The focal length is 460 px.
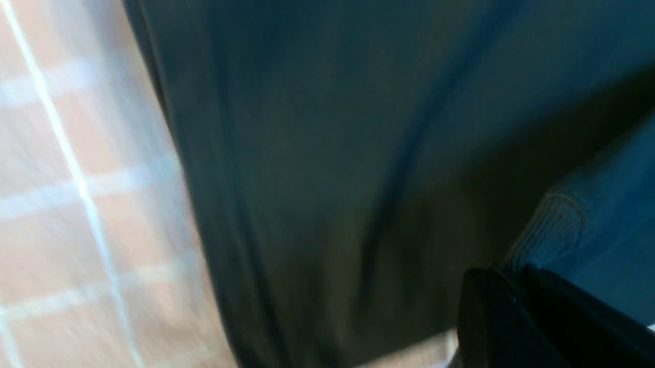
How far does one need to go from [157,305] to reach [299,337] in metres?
0.066

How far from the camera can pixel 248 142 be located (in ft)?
0.660

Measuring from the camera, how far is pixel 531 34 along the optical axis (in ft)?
0.649

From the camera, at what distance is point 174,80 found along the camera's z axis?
0.189m

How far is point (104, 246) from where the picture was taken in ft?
0.664

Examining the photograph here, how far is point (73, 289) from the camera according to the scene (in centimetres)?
20.3

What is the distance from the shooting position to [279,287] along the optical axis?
0.214 meters

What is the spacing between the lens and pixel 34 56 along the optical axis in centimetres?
18.2

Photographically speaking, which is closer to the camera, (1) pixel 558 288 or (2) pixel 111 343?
(1) pixel 558 288

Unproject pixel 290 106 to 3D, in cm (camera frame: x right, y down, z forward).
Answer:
(-1.7, -3.6, 20.0)

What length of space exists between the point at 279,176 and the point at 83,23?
0.321ft

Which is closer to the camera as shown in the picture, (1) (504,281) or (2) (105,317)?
(1) (504,281)

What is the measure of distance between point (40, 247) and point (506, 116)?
0.687 ft

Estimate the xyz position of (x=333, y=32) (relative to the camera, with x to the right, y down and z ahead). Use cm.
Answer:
(0.2, -6.7, 19.7)

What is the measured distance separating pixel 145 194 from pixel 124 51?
2.35 inches

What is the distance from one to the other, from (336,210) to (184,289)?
0.078 meters

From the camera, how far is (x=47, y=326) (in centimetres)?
20.3

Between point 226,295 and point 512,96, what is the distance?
156 millimetres

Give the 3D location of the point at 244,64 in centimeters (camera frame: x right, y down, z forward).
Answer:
(-3.5, -5.3, 19.4)

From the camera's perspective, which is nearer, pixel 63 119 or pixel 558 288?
pixel 558 288

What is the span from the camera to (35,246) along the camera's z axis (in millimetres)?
197
